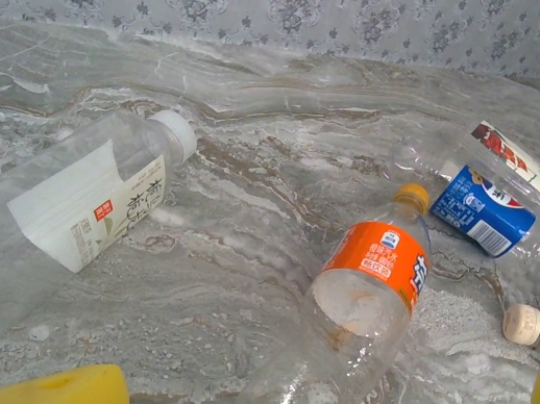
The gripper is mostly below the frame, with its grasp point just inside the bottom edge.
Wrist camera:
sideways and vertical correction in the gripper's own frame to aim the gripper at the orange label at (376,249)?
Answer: It's 0.032 m to the right and 0.053 m down.
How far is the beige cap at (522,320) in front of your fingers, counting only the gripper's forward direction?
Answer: About 0.196 m.
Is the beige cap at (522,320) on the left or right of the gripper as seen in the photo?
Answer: Right, I think.
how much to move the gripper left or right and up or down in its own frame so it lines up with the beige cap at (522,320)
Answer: In the gripper frame, pointing the fingers straight at the beige cap at (522,320) calls for a shift of 0.155 m to the right and 0.129 m down.
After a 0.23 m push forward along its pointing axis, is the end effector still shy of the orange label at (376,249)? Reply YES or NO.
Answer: NO
